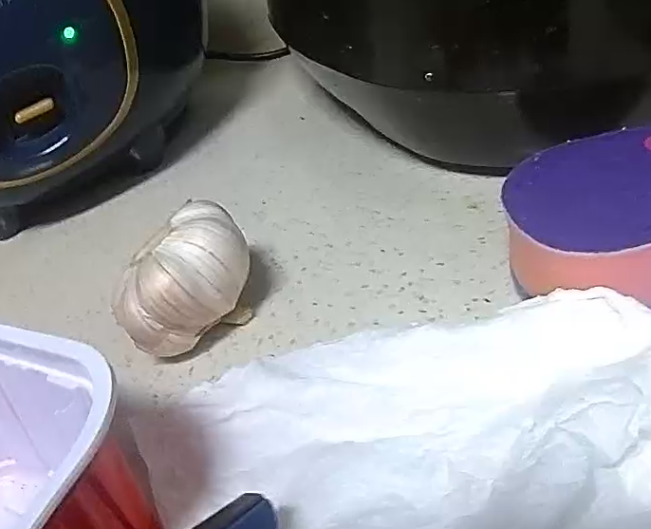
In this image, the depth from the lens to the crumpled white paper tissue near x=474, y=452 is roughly 141 millimeters.
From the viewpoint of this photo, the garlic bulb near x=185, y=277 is 228 millimeters away.
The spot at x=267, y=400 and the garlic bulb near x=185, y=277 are 69 millimeters apart.
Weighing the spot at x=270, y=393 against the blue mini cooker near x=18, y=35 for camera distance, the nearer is the spot at x=270, y=393.
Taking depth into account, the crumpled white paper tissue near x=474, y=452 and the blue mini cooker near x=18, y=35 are 279 millimeters apart.
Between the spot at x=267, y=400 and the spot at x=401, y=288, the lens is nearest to the spot at x=267, y=400.
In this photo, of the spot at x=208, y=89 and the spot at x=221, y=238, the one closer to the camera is the spot at x=221, y=238.
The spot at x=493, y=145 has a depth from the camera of 273 millimeters.
